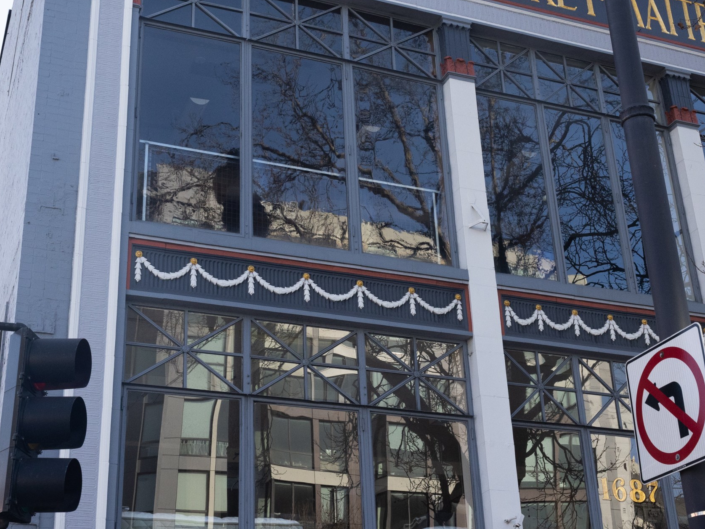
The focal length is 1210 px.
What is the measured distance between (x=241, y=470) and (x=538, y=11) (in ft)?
24.6

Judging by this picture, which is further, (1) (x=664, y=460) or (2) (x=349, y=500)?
(2) (x=349, y=500)

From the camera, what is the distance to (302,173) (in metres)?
13.6

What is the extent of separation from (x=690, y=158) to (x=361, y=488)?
686 centimetres

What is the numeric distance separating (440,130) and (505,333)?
2.67 m

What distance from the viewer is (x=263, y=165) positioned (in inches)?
527

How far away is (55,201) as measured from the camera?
12.0 metres

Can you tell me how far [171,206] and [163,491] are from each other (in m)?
3.02

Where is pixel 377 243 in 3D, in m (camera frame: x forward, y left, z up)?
(13.66, -0.29, 0.24)

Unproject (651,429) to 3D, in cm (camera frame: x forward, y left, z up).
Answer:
(633, -157, -86)

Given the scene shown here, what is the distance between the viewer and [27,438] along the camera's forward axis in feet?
18.4

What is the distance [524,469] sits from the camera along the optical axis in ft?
43.0

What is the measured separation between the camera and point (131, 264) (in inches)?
478

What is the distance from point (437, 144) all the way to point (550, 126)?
176 centimetres

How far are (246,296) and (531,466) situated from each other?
361 cm

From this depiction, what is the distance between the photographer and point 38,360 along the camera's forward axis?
580 cm

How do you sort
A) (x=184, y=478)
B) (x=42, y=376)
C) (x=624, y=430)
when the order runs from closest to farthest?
(x=42, y=376) < (x=184, y=478) < (x=624, y=430)

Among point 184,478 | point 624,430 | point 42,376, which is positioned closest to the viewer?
point 42,376

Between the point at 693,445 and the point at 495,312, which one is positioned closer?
the point at 693,445

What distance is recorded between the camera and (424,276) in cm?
1341

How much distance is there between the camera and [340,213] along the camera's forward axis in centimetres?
1360

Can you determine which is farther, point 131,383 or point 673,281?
point 131,383

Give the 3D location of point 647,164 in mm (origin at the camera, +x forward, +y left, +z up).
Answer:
(6629, -1645, 555)
